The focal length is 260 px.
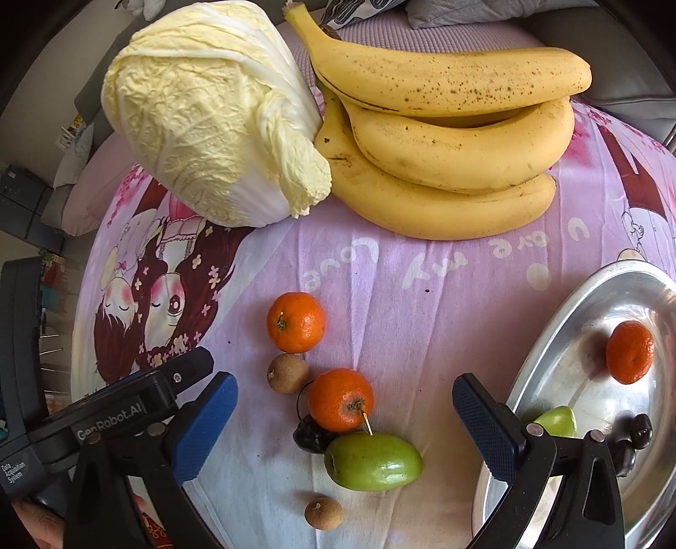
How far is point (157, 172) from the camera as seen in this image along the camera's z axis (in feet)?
0.321

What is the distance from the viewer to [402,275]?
16.0cm

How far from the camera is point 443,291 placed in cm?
15.1

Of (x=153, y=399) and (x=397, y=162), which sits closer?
(x=153, y=399)

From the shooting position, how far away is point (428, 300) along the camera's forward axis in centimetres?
15.2

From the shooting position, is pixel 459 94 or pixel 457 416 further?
pixel 457 416

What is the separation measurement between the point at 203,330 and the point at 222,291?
0.038m

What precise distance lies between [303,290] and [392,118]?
122mm

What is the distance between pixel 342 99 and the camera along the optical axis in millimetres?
114

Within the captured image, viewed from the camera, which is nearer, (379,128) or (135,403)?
(135,403)

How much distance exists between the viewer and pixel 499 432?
64 mm

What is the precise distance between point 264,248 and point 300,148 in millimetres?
114

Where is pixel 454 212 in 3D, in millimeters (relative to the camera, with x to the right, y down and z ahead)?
(66, -50, 137)

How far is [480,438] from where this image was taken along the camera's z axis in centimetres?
7.5

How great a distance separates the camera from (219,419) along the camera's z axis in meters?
0.083

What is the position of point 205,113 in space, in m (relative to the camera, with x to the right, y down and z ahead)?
(-0.054, -0.073, 0.072)

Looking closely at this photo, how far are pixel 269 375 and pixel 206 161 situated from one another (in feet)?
0.403

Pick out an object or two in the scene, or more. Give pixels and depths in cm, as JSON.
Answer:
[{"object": "dark fruit", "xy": [310, 435], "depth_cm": 13.7}, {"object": "tray", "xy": [562, 338], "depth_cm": 10.6}, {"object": "green fruit", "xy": [374, 460], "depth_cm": 11.3}]
